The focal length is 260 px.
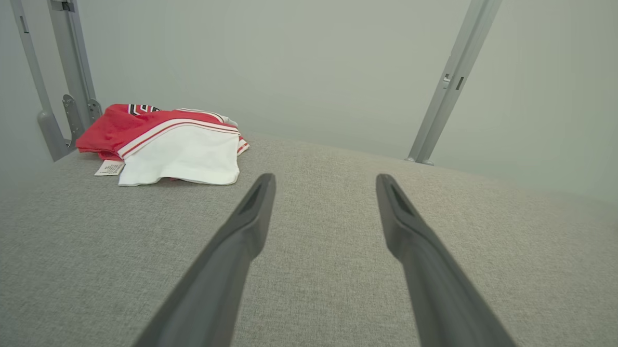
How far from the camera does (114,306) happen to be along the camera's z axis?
18.4 cm

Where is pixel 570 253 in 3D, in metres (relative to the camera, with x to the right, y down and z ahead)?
(0.334, 0.104, 0.302)

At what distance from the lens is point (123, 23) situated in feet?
2.094

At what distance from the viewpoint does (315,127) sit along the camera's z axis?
75.5 centimetres

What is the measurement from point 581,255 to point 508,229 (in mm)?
96

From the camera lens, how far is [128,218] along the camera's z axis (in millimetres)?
249

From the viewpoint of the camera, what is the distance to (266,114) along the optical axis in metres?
0.745

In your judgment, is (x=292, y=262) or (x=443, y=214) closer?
(x=292, y=262)

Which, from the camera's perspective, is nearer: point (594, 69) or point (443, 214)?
point (443, 214)

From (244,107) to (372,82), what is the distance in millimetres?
368

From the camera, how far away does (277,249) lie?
0.242 m

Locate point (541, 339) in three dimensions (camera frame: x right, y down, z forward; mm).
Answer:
(200, 145, 204)

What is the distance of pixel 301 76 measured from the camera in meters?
0.682

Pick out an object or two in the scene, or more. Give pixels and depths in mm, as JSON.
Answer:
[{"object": "metal posts", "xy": [455, 78], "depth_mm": 661}]

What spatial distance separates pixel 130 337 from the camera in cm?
17.0

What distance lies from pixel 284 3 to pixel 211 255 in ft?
2.230

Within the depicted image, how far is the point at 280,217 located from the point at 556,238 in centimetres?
37.1

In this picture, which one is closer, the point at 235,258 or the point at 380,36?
the point at 235,258
